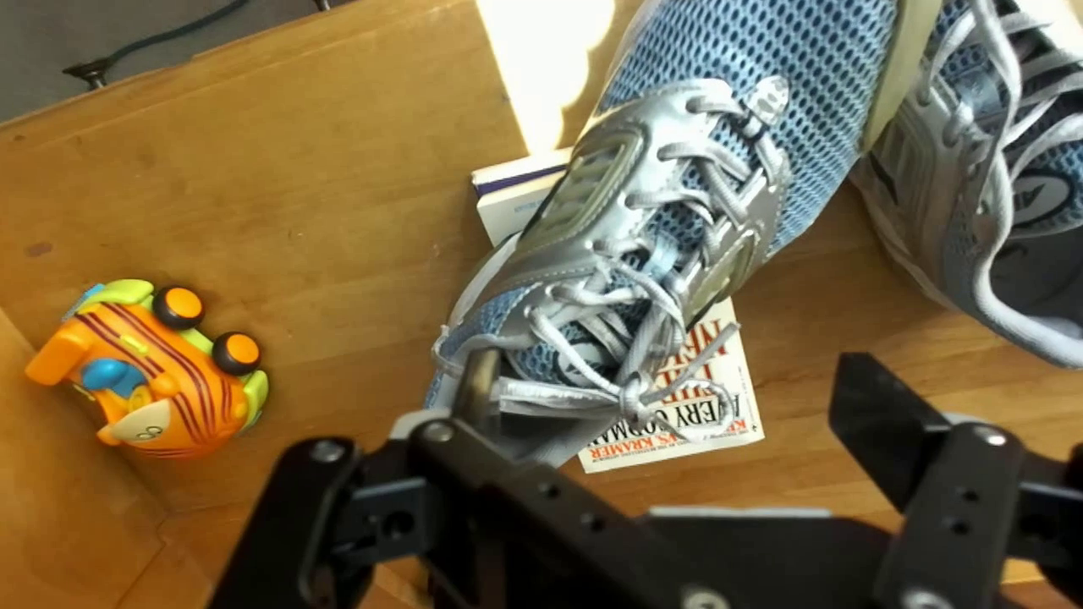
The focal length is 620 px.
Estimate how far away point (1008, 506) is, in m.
0.089
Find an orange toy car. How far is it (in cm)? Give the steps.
Pixel: (162, 372)
Edge pixels: (102, 442), (203, 314)
Span in the image = √((203 − 102)² + (442 − 314)²) = 163 px
Physical span ≈ 9.4 cm
Depth = focal length × physical span ÷ span in the image = 620 × 9.4 ÷ 163 = 35.8 cm
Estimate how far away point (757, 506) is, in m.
0.438
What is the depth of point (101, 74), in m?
0.440
